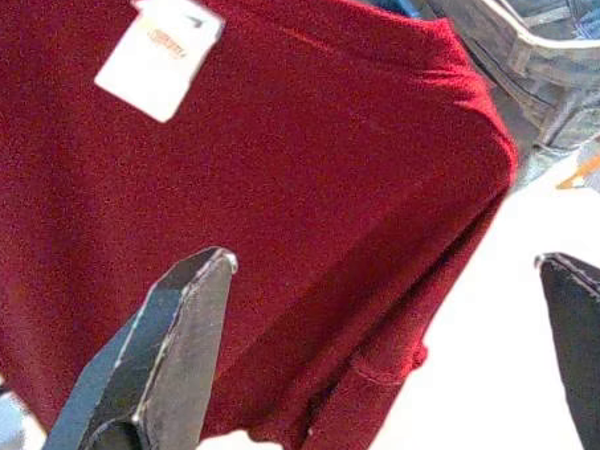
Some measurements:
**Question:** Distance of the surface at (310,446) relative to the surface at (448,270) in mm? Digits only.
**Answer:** 176

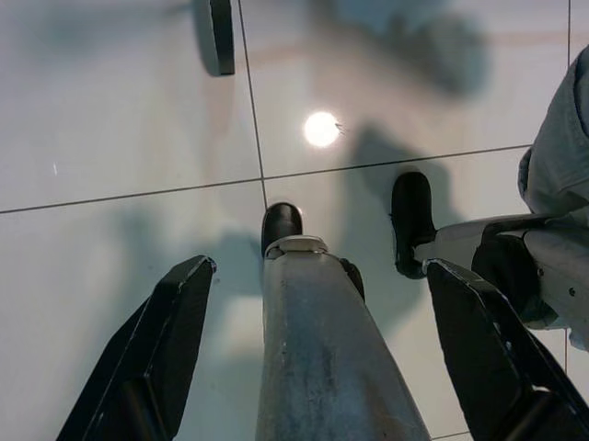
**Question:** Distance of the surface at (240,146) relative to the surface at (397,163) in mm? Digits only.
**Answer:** 266

